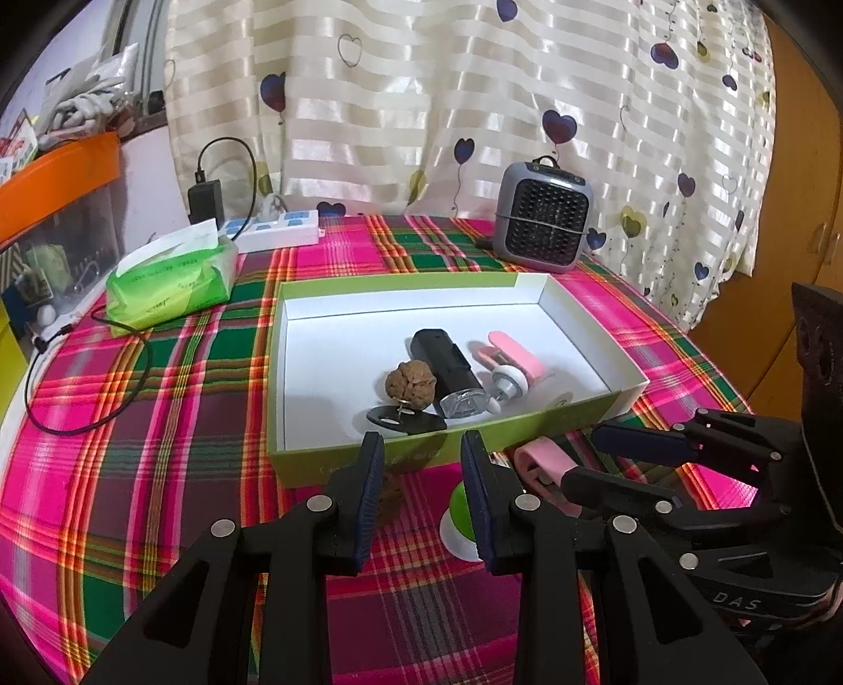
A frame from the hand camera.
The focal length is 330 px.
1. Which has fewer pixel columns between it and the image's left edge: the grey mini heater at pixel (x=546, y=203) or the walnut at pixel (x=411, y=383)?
The walnut
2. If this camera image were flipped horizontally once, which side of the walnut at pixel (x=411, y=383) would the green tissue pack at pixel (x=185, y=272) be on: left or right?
Right
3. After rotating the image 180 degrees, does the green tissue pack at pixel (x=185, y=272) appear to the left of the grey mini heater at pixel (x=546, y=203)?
No
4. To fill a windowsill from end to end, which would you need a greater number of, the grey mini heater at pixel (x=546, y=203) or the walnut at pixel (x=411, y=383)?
The walnut
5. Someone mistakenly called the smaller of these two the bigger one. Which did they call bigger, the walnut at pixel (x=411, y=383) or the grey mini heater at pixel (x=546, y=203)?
The walnut
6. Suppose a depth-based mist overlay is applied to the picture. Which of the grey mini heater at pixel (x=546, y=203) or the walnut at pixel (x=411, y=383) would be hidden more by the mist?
The grey mini heater
